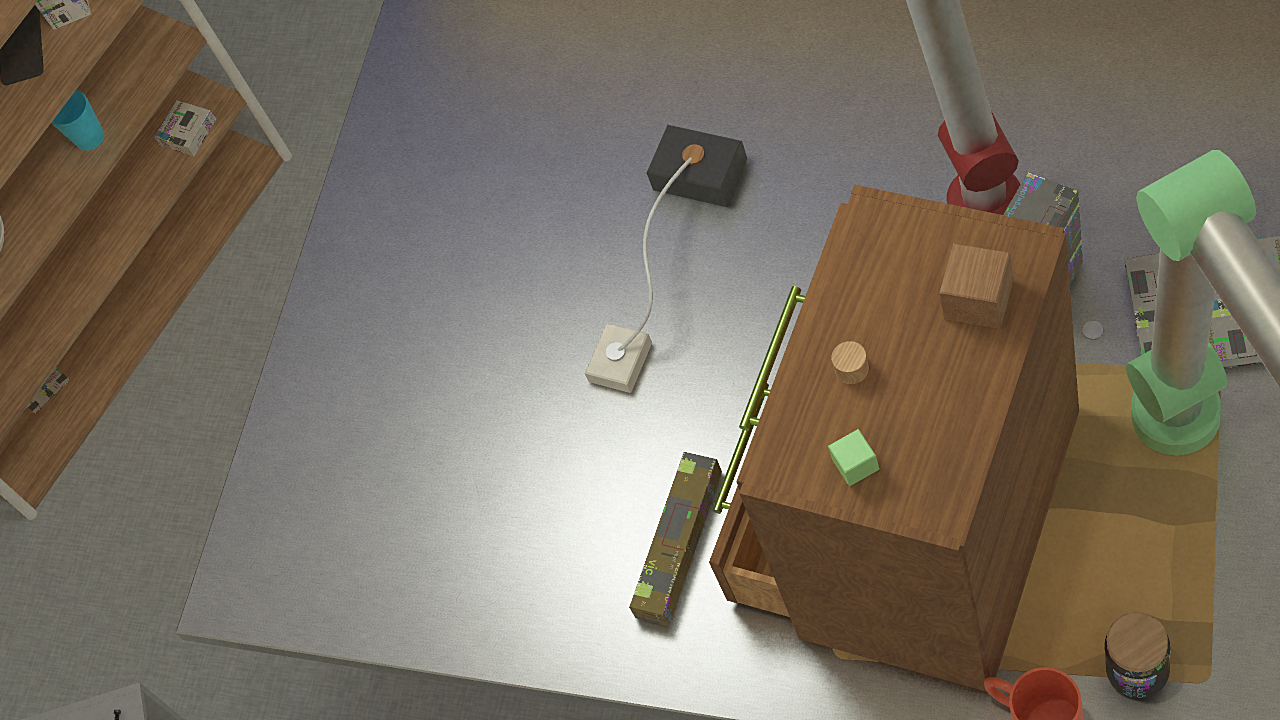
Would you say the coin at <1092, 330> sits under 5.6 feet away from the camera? nope
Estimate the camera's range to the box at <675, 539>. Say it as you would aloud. eight feet
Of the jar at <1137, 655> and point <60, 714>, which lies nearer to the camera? the jar at <1137, 655>
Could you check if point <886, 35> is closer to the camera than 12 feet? yep
